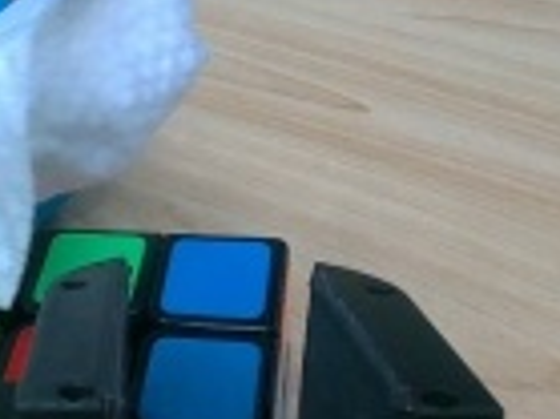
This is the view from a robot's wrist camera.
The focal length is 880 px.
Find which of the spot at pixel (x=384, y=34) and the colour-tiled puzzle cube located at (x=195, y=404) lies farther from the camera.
The spot at pixel (x=384, y=34)
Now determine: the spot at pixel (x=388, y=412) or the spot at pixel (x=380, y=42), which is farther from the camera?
The spot at pixel (x=380, y=42)
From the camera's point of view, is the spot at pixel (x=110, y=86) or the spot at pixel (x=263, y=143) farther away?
The spot at pixel (x=263, y=143)
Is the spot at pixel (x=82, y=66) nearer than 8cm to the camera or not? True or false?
False
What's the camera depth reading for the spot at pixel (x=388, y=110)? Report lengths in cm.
24.5cm
